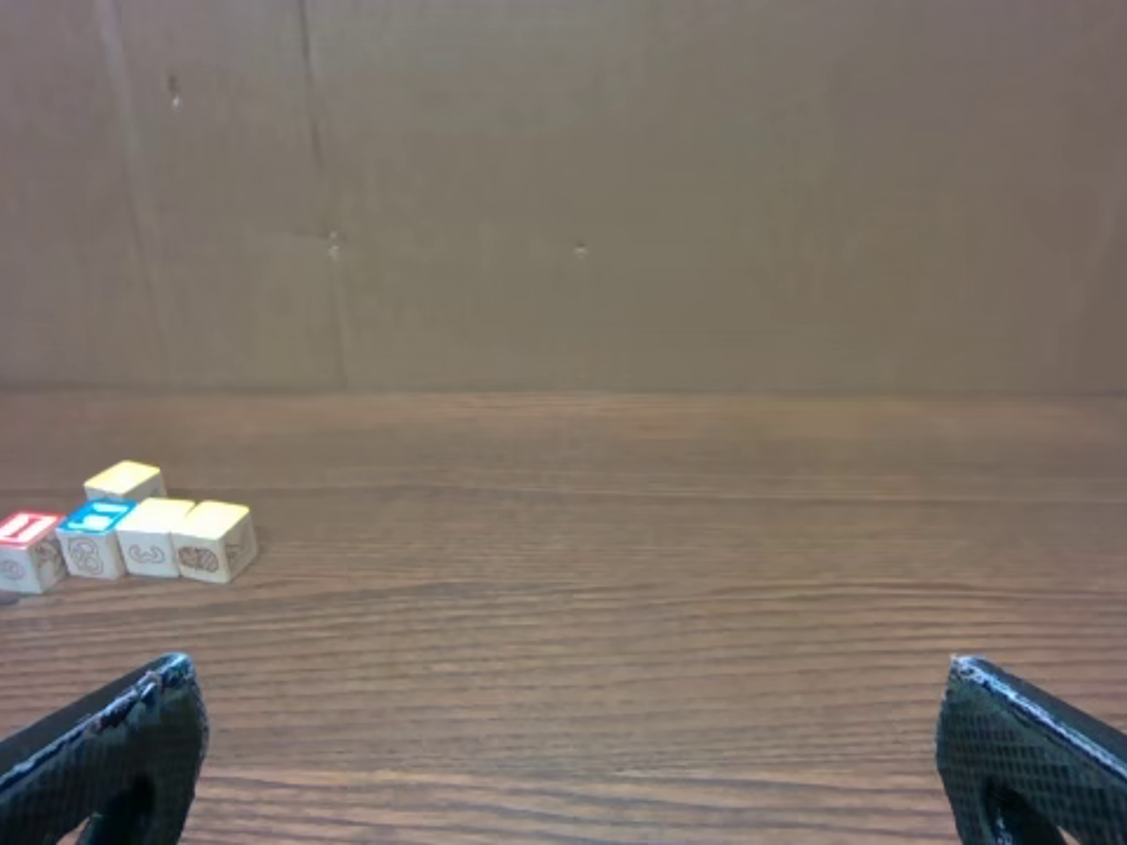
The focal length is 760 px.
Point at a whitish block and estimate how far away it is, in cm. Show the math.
Location: (17, 550)
Opposite edges: (17, 512), (23, 592)
Span in the image = √((23 - 17)² + (592 - 512)²) = 80 px
Physical span ≈ 4.3 cm
Depth = focal length × physical span / span in the image = 760 × 4.3 / 80 = 40.9 cm
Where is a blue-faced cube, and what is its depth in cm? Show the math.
Location: (90, 529)
Opposite edges: (86, 575), (98, 501)
Span in the image = √((98 - 86)² + (575 - 501)²) = 75 px
Physical span ≈ 4.0 cm
Depth = focal length × physical span / span in the image = 760 × 4.0 / 75 = 40.5 cm
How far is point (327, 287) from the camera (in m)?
0.60
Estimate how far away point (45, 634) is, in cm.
36.9
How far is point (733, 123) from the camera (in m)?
0.55
